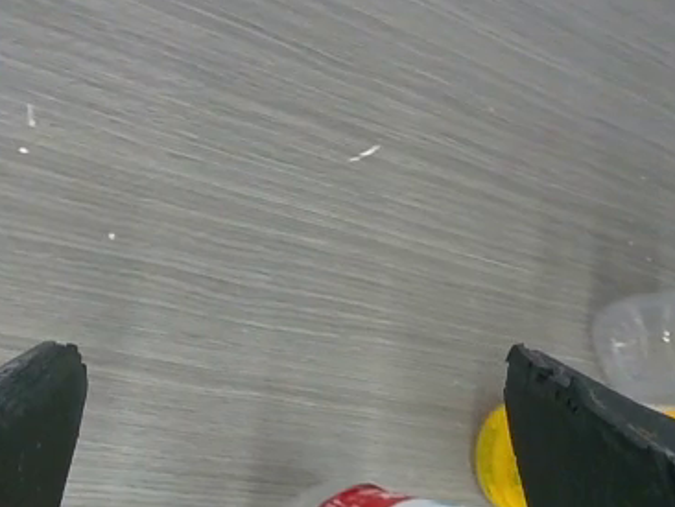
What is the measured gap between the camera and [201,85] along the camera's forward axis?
1.252 feet

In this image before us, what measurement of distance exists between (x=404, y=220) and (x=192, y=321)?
5.80 inches

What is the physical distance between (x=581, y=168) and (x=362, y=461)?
273 mm

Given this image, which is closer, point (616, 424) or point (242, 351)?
point (616, 424)

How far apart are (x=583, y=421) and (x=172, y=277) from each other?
0.901ft

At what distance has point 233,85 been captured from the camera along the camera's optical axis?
0.39 meters

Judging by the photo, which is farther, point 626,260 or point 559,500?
point 626,260

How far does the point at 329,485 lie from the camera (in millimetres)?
354

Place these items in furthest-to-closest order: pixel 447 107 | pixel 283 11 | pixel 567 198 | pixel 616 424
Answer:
pixel 567 198 > pixel 447 107 > pixel 283 11 > pixel 616 424

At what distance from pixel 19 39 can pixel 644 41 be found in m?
0.48

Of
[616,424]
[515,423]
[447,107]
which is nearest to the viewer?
[616,424]

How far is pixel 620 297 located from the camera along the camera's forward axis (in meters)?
0.53

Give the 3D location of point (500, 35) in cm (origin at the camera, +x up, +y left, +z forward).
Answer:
(15.0, -11.2, 50.7)

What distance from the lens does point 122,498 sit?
0.33 m

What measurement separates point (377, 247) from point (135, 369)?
6.16 inches

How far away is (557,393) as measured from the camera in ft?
0.39

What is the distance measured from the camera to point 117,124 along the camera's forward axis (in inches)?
13.93

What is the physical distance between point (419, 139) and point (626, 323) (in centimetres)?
18.8

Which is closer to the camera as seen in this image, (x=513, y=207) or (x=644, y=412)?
(x=644, y=412)

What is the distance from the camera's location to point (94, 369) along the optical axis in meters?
0.33

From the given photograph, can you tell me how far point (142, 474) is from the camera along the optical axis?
0.33 m

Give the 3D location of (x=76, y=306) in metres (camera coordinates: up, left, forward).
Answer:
(-0.025, 0.121, 0.329)

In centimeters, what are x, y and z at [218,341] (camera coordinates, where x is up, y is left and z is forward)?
(-4.5, 6.0, 36.2)
